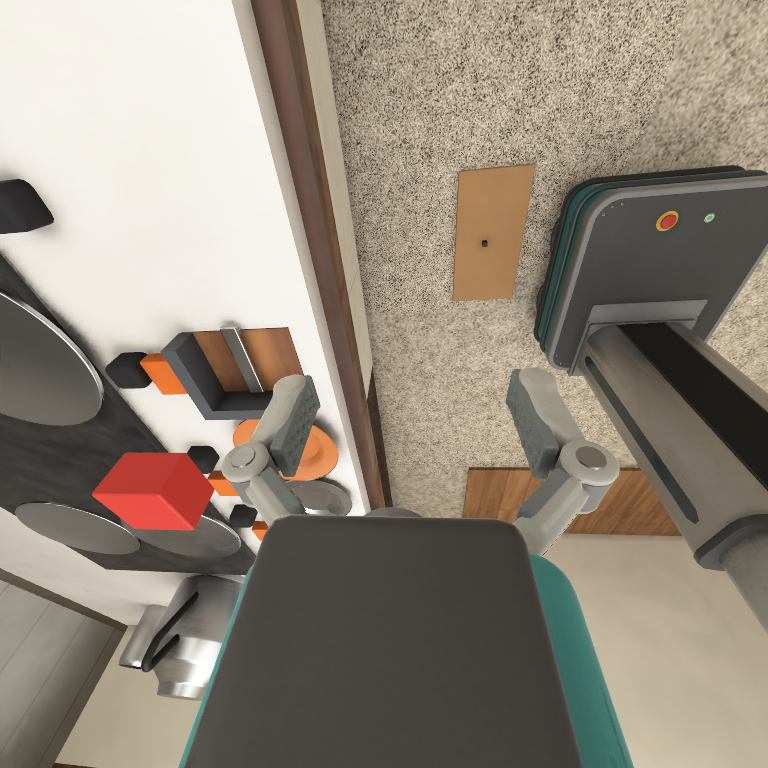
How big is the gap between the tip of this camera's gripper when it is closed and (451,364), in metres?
1.42

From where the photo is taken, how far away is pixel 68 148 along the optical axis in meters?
0.24

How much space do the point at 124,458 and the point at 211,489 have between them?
0.06m

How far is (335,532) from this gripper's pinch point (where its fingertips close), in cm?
8.5

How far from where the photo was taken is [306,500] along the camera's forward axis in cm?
55.8

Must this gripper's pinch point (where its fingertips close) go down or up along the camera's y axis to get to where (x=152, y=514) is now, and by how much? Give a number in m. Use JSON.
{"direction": "down", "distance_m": 0.090}

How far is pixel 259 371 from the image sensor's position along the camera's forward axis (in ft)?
1.23

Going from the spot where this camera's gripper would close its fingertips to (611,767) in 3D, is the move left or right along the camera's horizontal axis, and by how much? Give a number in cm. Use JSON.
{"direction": "right", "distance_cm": 1.6}

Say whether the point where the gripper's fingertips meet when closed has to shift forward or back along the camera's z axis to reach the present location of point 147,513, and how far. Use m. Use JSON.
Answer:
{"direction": "forward", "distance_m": 0.107}

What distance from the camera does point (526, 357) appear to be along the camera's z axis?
4.766 feet

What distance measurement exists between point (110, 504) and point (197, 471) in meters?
0.05

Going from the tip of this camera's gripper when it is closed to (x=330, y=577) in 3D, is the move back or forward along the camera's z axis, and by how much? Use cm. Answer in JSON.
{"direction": "back", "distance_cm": 8.5}

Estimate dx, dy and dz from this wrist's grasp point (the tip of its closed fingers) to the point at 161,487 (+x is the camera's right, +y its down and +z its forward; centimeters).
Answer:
(-15.6, 6.7, 9.3)

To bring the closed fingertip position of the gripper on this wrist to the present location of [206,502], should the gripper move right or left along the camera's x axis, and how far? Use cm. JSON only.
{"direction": "left", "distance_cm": 14.9}

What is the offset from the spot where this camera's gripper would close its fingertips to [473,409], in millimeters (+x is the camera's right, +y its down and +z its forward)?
(457, 132, 1567)

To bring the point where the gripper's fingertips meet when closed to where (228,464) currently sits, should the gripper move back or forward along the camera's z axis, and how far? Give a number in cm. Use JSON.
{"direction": "back", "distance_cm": 3.0}

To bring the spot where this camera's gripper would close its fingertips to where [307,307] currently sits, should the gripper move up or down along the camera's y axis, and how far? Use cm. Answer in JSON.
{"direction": "up", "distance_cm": 7.6}

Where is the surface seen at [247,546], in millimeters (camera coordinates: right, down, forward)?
(-298, 355, 707)

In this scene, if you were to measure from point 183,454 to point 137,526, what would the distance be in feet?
0.23

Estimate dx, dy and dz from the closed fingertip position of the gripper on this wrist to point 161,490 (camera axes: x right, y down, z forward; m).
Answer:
(-0.155, 0.069, 0.092)
